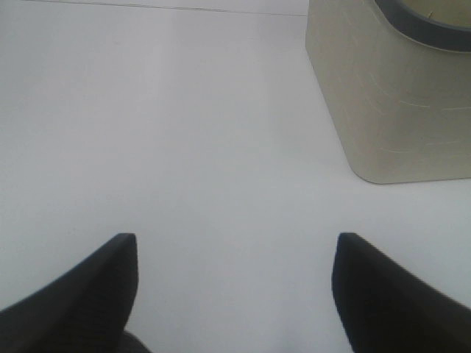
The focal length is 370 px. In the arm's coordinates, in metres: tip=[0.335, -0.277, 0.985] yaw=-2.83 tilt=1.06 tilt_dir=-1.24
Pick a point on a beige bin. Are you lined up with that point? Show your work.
Beige bin: pixel (398, 95)
Going straight down, the gripper lands: below the picture
Gap right in the picture ≈ 0.143 m
Gap up in the picture ≈ 0.201 m
Picture right, in the arm's axes = (cos(yaw), sin(yaw)) = (cos(-2.83), sin(-2.83)) = (-0.952, -0.307)
Picture up, in the arm's axes = (-sin(yaw), cos(yaw)) = (0.307, -0.952)
Move = gap right × picture right + gap up × picture up = 0.143 × (-0.952, -0.307) + 0.201 × (0.307, -0.952) = (-0.074, -0.235) m
Target = tip + move = (0.335, -0.277) + (-0.074, -0.235) = (0.261, -0.512) m
Distance to move = √((-0.074)² + (-0.235)²) = 0.246 m
Lined up (within 0.02 m)? 0.246 ≥ 0.02, so no
